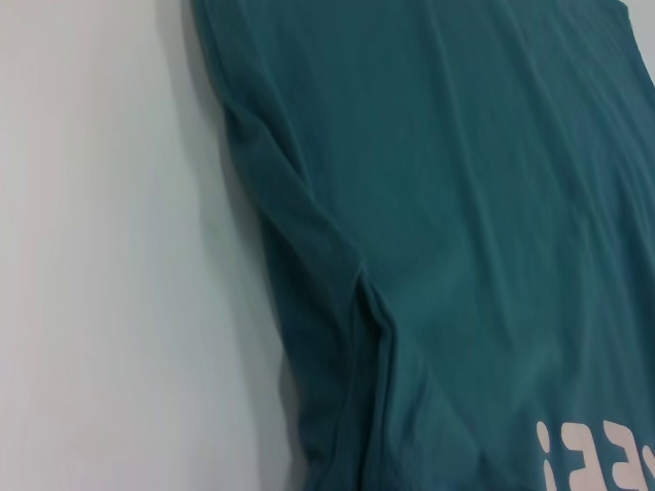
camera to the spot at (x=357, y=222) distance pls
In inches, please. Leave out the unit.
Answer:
10.0
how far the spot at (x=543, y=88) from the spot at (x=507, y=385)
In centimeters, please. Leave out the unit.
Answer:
24.6
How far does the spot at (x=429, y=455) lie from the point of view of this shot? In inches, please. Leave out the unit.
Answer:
8.1
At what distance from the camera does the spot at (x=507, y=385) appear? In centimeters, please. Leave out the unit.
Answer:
27.2
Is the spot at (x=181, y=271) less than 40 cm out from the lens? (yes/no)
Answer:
yes
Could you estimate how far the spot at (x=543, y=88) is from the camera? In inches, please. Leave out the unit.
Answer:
17.2
